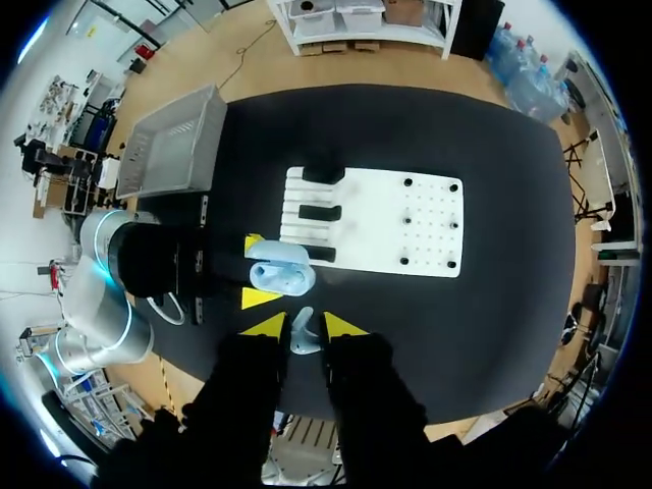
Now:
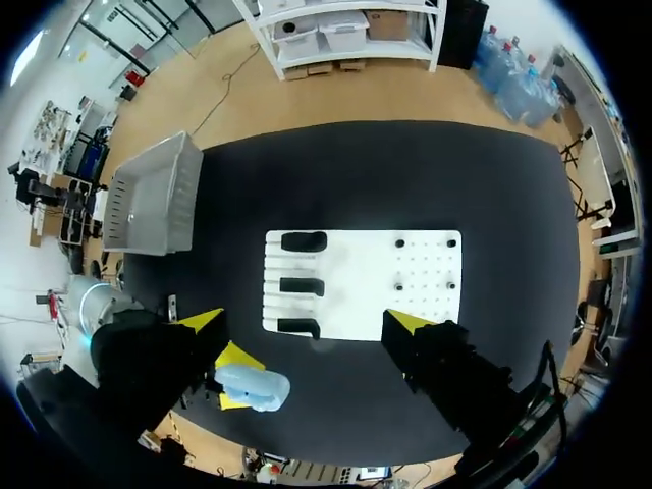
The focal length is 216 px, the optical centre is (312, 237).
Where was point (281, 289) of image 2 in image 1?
[300, 216]
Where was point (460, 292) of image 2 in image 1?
[463, 233]
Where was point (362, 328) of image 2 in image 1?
[373, 258]
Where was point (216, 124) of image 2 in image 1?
[229, 94]
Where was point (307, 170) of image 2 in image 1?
[327, 119]
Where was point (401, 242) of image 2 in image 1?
[409, 182]
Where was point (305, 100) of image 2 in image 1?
[318, 75]
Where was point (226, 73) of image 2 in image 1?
[241, 47]
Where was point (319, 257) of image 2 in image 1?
[336, 190]
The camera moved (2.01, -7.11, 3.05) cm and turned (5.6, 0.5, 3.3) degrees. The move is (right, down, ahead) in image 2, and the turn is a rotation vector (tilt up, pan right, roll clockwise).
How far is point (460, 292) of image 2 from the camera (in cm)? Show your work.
Match in image 1: (463, 233)
Lens distortion: too large to triangulate
Estimated depth ~ 25.4 cm
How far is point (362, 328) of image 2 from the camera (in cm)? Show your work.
Match in image 1: (373, 258)
Lens distortion: too large to triangulate
Estimated depth ~ 27.8 cm
